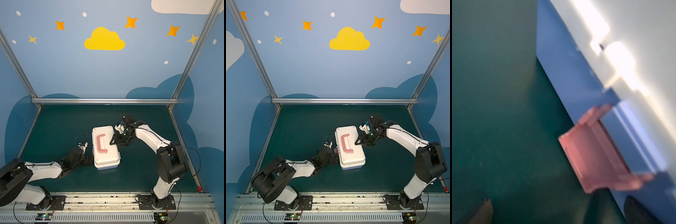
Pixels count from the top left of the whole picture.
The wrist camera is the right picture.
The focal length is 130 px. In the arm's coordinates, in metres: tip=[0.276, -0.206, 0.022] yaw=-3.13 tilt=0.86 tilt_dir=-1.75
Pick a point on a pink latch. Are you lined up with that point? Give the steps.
Pink latch: at (592, 160)
Where the gripper would land, going straight down: (553, 196)
Gap right in the image ≈ 0.022 m
Gap up in the image ≈ 0.023 m
Image right, in the arm's axes = (cos(yaw), sin(yaw)) = (cos(-3.13), sin(-3.13)) = (-1.000, -0.012)
Image up, in the arm's axes = (-sin(yaw), cos(yaw)) = (0.012, -1.000)
Move = gap right × image right + gap up × image up = 0.022 × (-1.000, -0.012) + 0.023 × (0.012, -1.000) = (-0.022, -0.023) m
New position = tip + move = (0.276, -0.206) + (-0.022, -0.023) = (0.254, -0.229) m
Distance to move = √((-0.022)² + (-0.023)²) = 0.032 m
Lined up (within 0.02 m)? 0.032 ≥ 0.02, so no
